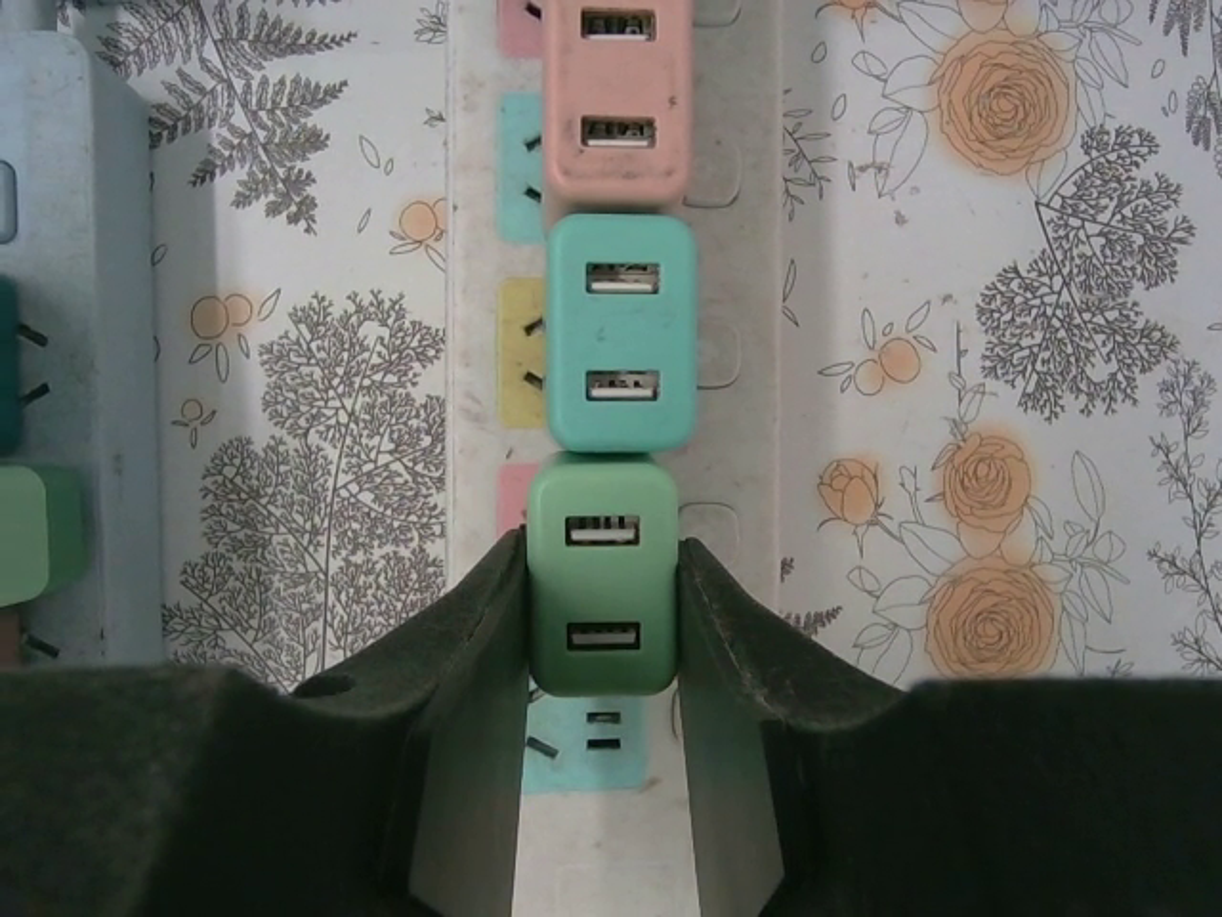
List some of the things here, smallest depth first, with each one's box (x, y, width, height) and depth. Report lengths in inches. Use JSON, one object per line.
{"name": "pink USB charger block", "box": [542, 0, 151, 222], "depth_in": 4.9}
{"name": "teal USB charger block", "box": [546, 214, 153, 239], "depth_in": 5.0}
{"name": "teal USB charger block", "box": [0, 277, 23, 178], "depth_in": 6.4}
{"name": "gray plastic box", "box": [0, 32, 164, 631], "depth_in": 6.5}
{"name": "white plastic tray", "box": [449, 0, 334, 917], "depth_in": 6.9}

